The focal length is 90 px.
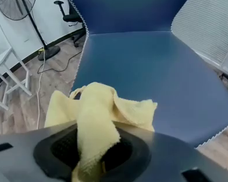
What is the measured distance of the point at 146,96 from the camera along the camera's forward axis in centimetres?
15.4

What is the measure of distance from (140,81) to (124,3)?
272 mm

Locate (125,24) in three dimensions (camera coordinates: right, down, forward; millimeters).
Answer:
(55, -244, 271)

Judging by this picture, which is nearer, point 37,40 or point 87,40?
point 87,40

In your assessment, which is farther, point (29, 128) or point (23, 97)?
point (23, 97)

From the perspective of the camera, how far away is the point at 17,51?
76.2 cm

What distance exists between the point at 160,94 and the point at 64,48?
4.730ft

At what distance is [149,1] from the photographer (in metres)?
0.207

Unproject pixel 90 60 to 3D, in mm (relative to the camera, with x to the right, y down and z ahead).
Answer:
(-59, -78, 209)

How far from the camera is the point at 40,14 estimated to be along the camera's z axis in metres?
0.719

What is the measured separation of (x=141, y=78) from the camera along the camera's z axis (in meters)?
0.178

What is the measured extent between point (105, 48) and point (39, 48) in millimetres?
1568

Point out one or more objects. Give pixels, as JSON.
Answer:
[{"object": "cloth", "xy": [96, 110]}]

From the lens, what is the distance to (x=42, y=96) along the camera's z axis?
0.620m

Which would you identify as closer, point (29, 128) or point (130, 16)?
point (130, 16)

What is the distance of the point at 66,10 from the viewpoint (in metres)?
0.982

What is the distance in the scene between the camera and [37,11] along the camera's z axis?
2.190 ft

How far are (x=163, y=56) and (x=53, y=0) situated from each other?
177.8cm
